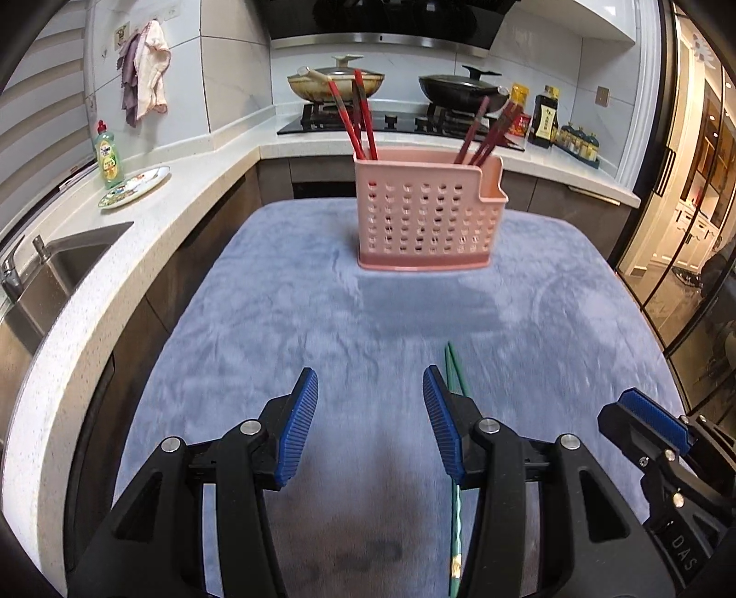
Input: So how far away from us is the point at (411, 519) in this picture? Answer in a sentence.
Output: The distance from the camera to the point at (411, 519) is 0.165 m.
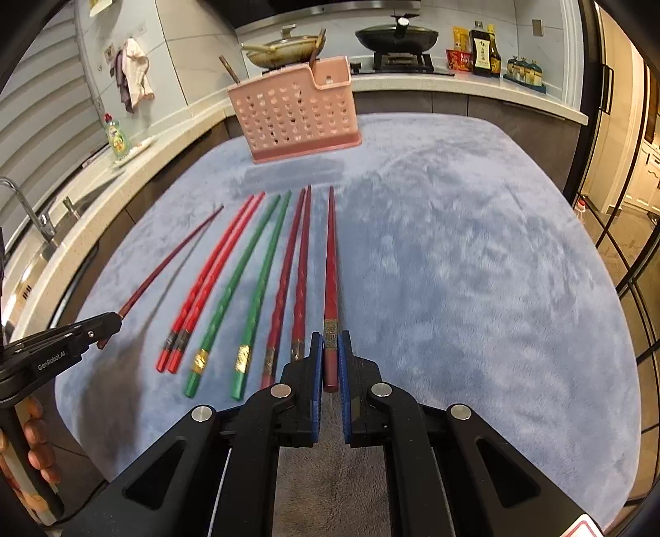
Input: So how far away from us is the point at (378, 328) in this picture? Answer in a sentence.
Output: The distance from the camera to the point at (378, 328) is 0.168 m.
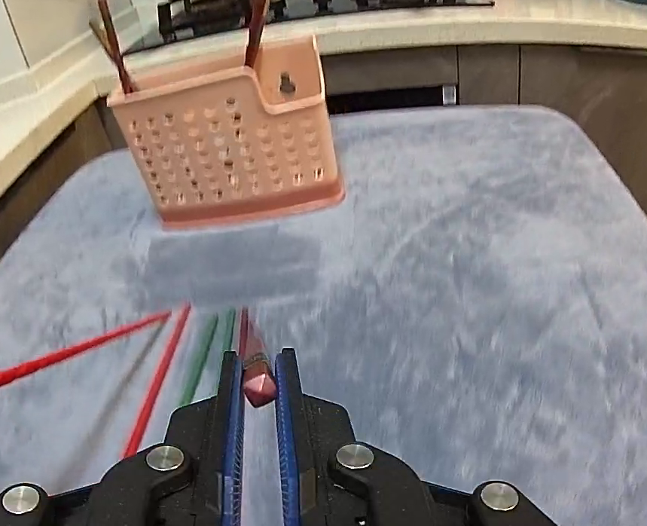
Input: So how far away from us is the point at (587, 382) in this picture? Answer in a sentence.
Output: The distance from the camera to the point at (587, 382) is 0.254 m.
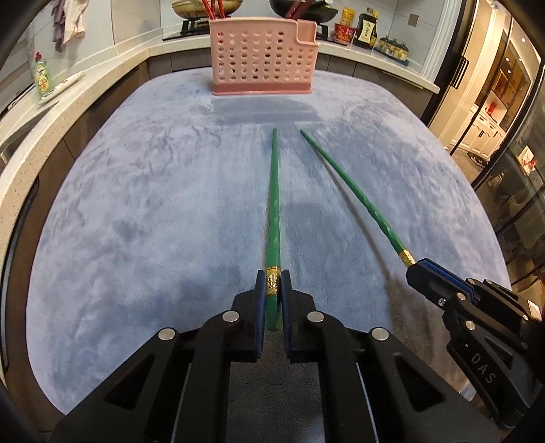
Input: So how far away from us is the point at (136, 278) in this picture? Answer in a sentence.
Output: The distance from the camera to the point at (136, 278) is 0.141 m.
